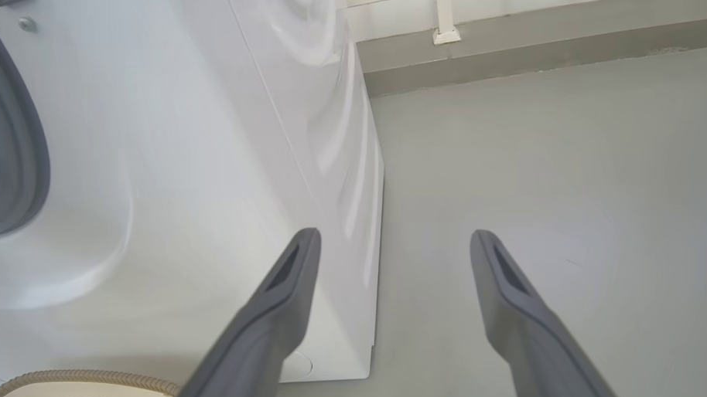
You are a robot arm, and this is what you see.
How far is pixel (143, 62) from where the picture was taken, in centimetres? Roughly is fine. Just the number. 19
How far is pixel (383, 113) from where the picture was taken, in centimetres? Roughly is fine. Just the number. 87
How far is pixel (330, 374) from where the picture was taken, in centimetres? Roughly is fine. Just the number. 40
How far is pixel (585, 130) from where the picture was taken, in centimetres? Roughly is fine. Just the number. 67
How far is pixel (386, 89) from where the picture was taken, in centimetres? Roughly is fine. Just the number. 92
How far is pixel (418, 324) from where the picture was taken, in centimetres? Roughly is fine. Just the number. 47
